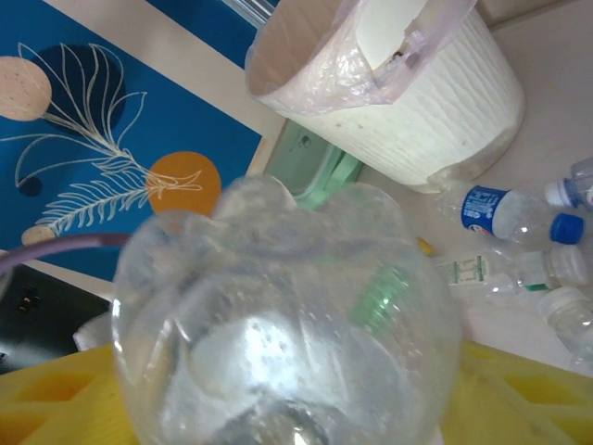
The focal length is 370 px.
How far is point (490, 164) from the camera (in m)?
0.487
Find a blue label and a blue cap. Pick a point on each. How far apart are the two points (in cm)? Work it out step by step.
Blue label: pixel (483, 199), depth ≈ 41.7 cm
Blue cap: pixel (567, 231), depth ≈ 36.0 cm
Offset across the image ≈ 6.6 cm
Depth offset = 41.7 − 36.0 = 5.7 cm
Straight-line distance = √(offset across the image² + depth offset²) = √(6.6² + 5.7²) = 8.7 cm
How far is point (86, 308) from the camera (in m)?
0.202
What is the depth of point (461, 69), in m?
0.391
